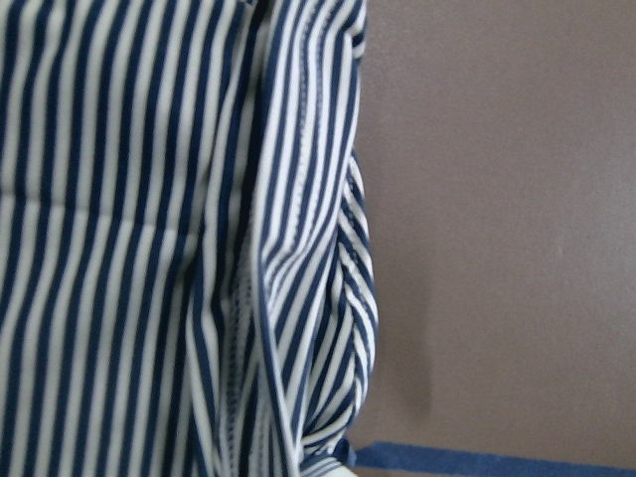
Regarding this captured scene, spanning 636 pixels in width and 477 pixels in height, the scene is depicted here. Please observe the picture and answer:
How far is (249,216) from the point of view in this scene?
14.2 centimetres

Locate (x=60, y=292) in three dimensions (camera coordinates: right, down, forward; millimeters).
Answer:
(-73, 16, 130)

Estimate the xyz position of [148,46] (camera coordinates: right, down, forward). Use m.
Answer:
(-0.049, -0.055, 0.133)

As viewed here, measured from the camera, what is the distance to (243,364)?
14.3 centimetres

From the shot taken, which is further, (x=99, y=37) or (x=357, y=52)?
(x=357, y=52)

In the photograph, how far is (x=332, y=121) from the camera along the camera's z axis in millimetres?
150

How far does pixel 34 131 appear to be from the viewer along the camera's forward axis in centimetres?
12.7

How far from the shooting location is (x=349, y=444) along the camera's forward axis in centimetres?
16.3

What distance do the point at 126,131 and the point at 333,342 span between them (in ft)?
0.296

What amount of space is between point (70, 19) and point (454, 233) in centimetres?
14.3

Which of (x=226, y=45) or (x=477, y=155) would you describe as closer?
(x=226, y=45)

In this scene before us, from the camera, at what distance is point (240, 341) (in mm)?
143

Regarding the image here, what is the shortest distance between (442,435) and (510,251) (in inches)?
3.01

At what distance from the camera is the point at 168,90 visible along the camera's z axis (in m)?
0.134

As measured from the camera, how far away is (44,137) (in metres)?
0.127

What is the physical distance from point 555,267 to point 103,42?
0.184 meters

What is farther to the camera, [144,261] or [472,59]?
[472,59]

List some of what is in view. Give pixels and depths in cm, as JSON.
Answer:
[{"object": "navy-and-white striped shirt", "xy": [130, 249], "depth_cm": 13.5}]
